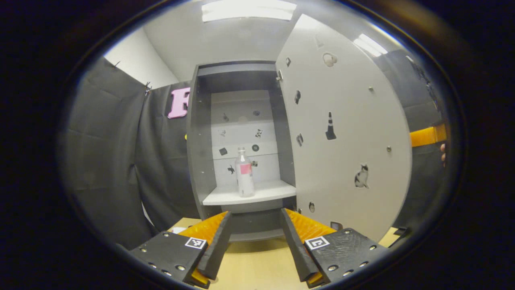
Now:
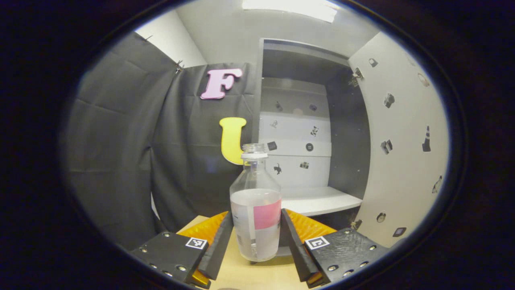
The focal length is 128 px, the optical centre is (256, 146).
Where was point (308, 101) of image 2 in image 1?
[252, 108]
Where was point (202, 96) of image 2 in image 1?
[169, 116]
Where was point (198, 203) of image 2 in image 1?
[179, 206]
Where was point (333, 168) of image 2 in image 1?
[280, 163]
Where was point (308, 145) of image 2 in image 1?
[254, 146]
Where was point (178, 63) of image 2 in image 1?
[147, 84]
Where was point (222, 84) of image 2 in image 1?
[184, 103]
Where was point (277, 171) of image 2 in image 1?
[231, 171]
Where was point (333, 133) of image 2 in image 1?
[276, 132]
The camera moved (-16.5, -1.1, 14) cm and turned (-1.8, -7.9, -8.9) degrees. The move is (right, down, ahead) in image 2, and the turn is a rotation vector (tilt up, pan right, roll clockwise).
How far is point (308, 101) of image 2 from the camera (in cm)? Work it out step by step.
Match in image 1: (252, 108)
Lens distortion: too large to triangulate
Estimated depth ≈ 62.2 cm
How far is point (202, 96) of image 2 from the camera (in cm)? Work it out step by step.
Match in image 1: (169, 116)
Lens distortion: too large to triangulate
Estimated depth ≈ 84.7 cm
